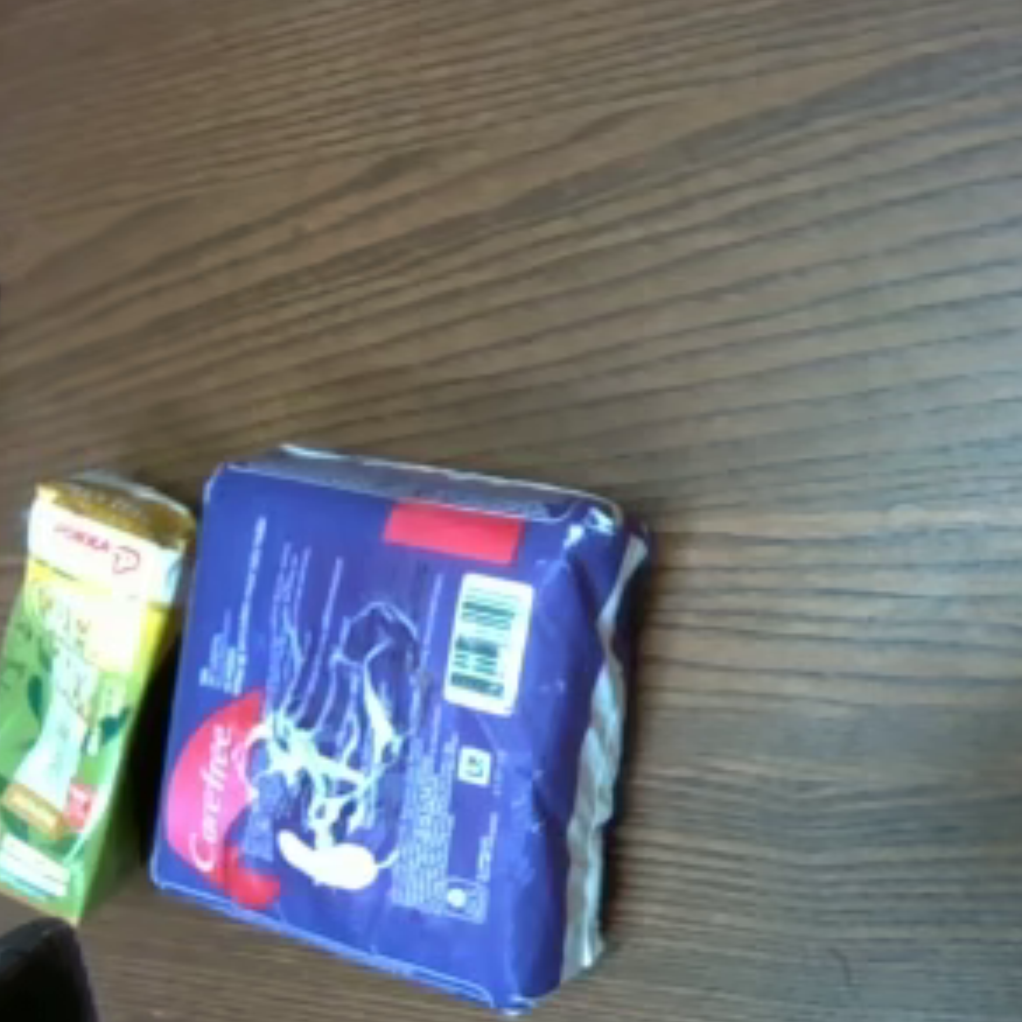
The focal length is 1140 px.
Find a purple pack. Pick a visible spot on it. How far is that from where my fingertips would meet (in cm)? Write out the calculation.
Where the fingertips would meet: pixel (631, 985), depth ~ 9.5 cm
Purple pack: pixel (400, 712), depth ~ 28.8 cm
Ahead = object depth - fingertip depth = 28.8 - 9.5 = 19.3 cm
Right of the fingertips ~ -5.9 cm
Down from the fingertips ~ 0.2 cm
Straight-line distance = sqrt(ahead**2 + right**2 + down**2) = sqrt(19.3**2 + (-5.9)**2 + 0.2**2) = 20.2 cm
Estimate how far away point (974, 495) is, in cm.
29.4
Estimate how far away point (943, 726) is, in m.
0.30
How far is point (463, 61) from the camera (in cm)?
34.9
